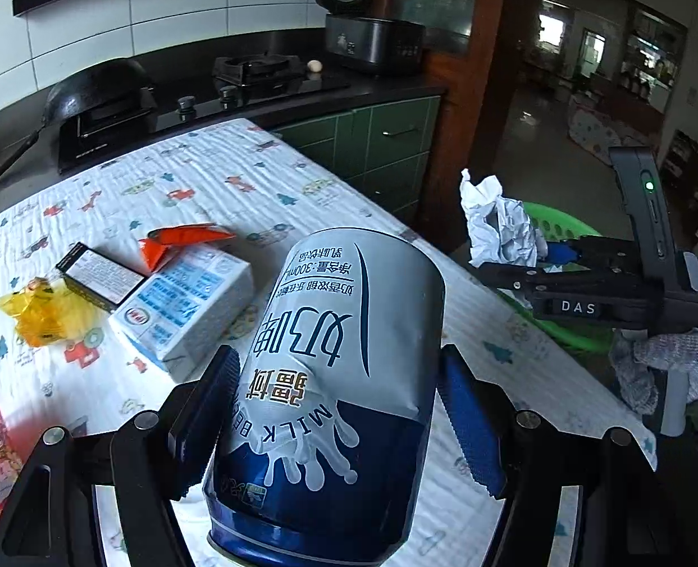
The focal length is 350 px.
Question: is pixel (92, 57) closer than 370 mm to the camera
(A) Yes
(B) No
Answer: (B)

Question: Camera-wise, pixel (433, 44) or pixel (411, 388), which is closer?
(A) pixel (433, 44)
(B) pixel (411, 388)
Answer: (B)

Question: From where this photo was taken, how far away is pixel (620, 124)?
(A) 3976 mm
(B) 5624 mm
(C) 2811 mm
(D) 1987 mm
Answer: (C)

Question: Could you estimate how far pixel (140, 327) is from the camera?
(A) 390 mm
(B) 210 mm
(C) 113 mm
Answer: (B)

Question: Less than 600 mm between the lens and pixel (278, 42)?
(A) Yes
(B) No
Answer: (B)

